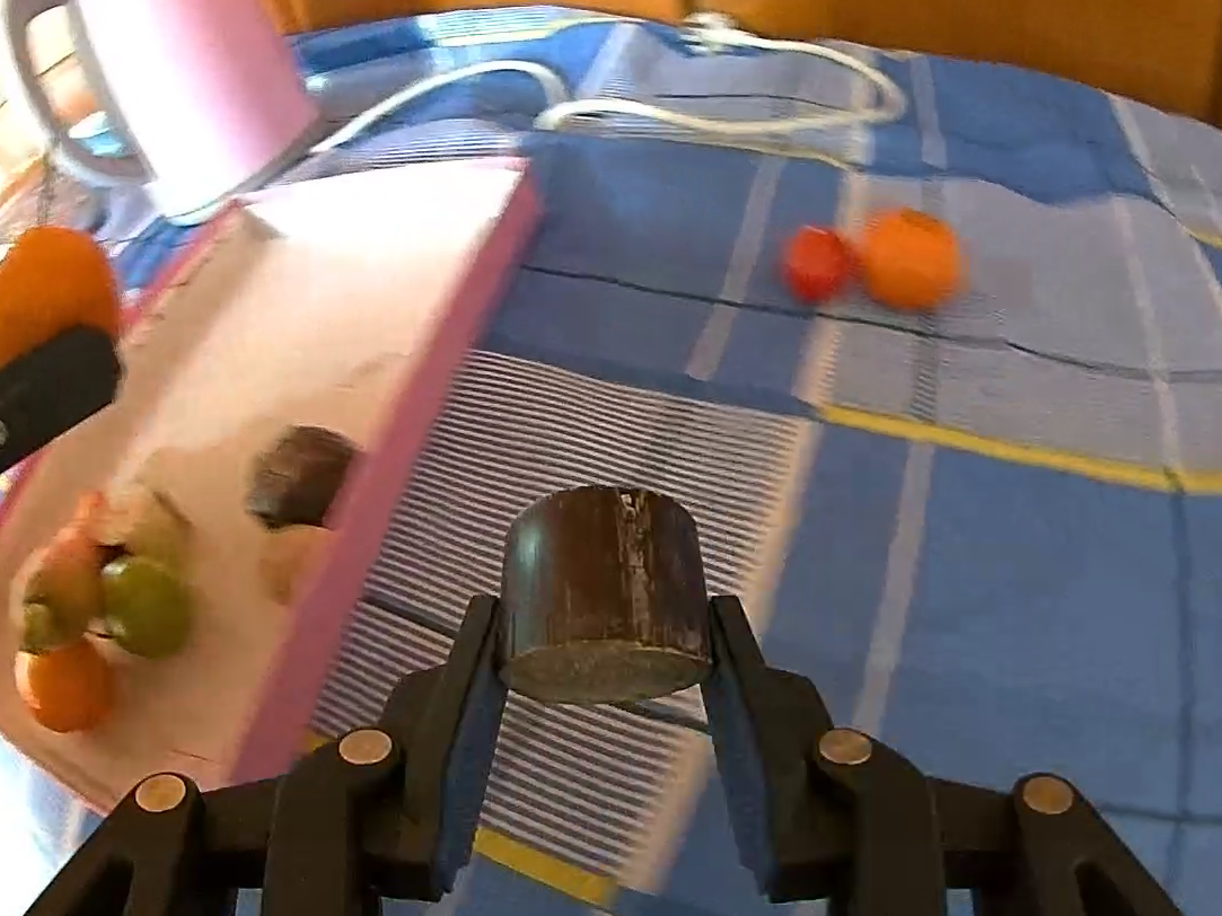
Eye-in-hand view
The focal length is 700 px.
Counting objects from the left edge of the photo, would the small red tomato near <815, 260> be counted before the short brown cylinder near <601, 596>?
no
Is pulling the small red tomato near <815, 260> to the left in the photo a way to move it away from the short brown cylinder near <601, 596>?
no
